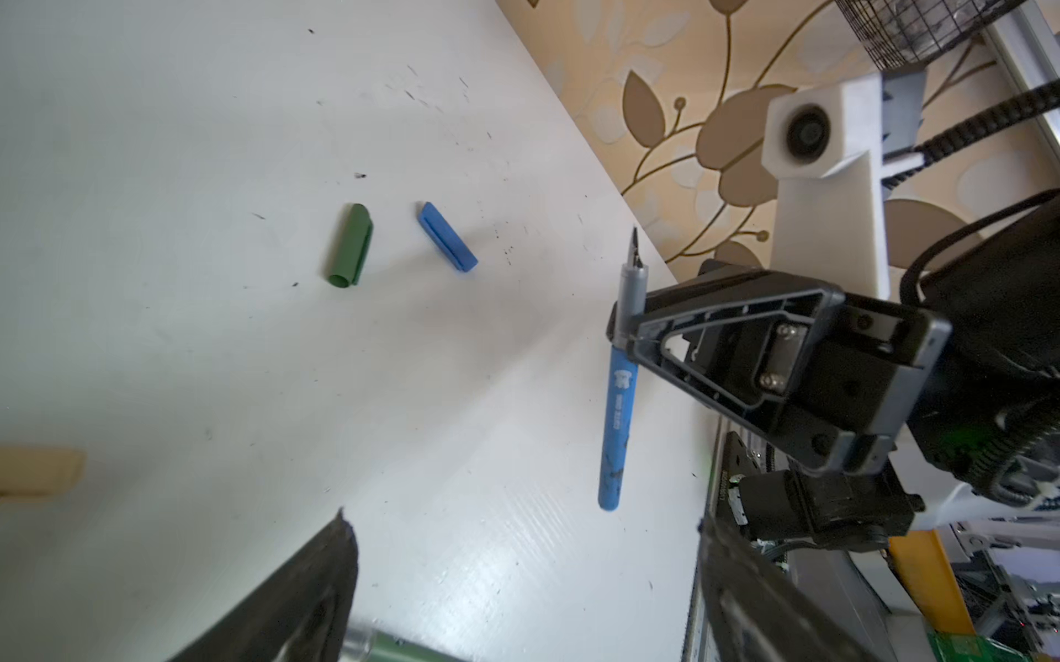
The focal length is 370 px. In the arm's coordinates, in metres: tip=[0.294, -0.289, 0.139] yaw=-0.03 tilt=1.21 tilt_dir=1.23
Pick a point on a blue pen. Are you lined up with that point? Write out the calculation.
Blue pen: pixel (635, 272)
Spot straight below the gripper: (356, 581)
Gap right in the image ≈ 0.028 m
Gap up in the image ≈ 0.083 m
Image right, in the arm's axes = (cos(yaw), sin(yaw)) = (cos(-0.03), sin(-0.03)) = (1.000, -0.030)
Image up, in the arm's axes = (-sin(yaw), cos(yaw)) = (0.030, 1.000)
Move = gap right × image right + gap up × image up = 0.028 × (1.000, -0.030) + 0.083 × (0.030, 1.000) = (0.030, 0.082) m
Target = tip + move = (0.294, -0.289) + (0.030, 0.082) = (0.324, -0.207) m
Distance to move = √(0.030² + 0.082²) = 0.087 m
Lined up (within 0.02 m)? 0.087 ≥ 0.02, so no
